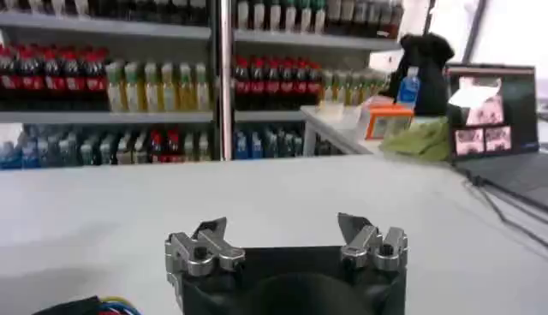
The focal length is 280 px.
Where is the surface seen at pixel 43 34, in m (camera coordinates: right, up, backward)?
(-1.086, 0.593, -1.300)

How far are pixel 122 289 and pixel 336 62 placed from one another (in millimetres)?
1706

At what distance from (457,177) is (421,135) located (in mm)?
153

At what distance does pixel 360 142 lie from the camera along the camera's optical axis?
829mm

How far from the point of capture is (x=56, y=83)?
111.5cm

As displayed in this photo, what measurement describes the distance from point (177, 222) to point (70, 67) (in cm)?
109.7

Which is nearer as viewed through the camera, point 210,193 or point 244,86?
point 210,193

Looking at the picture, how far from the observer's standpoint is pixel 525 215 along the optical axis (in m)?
0.487

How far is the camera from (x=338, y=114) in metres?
1.142

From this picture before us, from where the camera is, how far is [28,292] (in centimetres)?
28.2

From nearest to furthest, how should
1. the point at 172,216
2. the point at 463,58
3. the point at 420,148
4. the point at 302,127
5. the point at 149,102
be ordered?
the point at 172,216 → the point at 420,148 → the point at 149,102 → the point at 302,127 → the point at 463,58

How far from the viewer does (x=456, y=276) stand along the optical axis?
1.121ft

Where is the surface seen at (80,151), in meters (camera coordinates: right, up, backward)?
(-0.877, 0.048, -1.246)

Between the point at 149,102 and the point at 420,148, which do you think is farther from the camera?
the point at 149,102

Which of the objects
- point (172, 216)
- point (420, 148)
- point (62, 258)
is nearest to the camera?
point (62, 258)

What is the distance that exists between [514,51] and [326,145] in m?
1.809

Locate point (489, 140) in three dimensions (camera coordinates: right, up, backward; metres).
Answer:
(0.543, 0.056, -0.718)

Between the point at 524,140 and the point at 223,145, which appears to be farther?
the point at 223,145

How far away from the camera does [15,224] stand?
0.378 metres

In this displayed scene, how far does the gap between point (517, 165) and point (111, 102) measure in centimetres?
141.2

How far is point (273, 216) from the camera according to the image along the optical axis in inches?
17.31

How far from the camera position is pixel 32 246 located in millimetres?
342

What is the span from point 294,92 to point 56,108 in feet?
3.374
